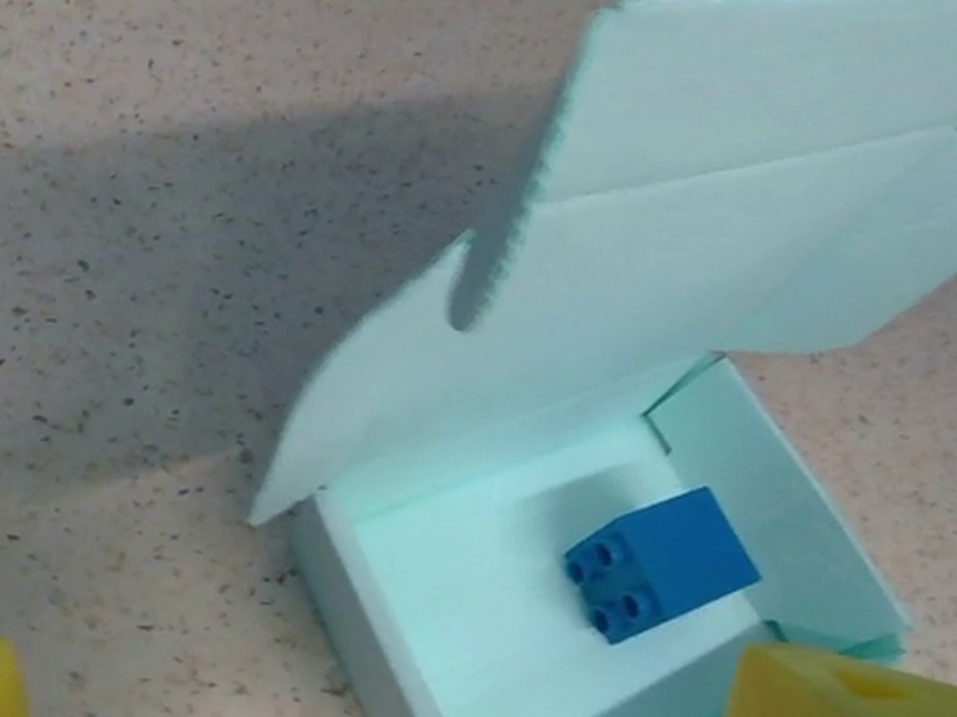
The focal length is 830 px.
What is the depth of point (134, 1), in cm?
34.1
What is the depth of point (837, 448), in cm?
33.0
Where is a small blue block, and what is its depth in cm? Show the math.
Position in the image: (671, 556)
Endpoints: (582, 596), (731, 530)
Span in pixels = sqrt((731 - 582)**2 + (596 - 530)**2) = 163 px
Actual span ~ 4.9 cm
Depth = focal length * actual span / span in pixels = 830 * 4.9 / 163 = 25.0 cm
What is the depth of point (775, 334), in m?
0.26
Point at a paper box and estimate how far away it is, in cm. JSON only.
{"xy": [756, 179], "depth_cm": 15.6}
